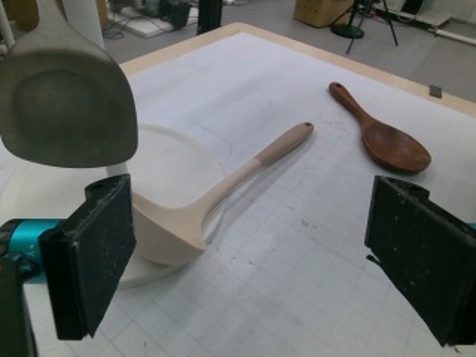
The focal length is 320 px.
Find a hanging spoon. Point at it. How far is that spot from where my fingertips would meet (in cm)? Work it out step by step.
Where the fingertips would meet: at (246, 199), depth ≈ 11.4 cm
Hanging spoon: at (63, 95), depth ≈ 18.5 cm
Forward = object depth - fingertip depth = 18.5 - 11.4 = 7.1 cm
Right of the fingertips ≈ -9.9 cm
Down from the fingertips ≈ -5.5 cm
Distance = sqrt(forward^2 + right^2 + down^2) = sqrt(7.1^2 + (-9.9)^2 + (-5.5)^2) = 13.4 cm
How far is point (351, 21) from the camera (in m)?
2.612
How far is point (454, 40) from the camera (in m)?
2.726
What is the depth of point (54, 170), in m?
0.320
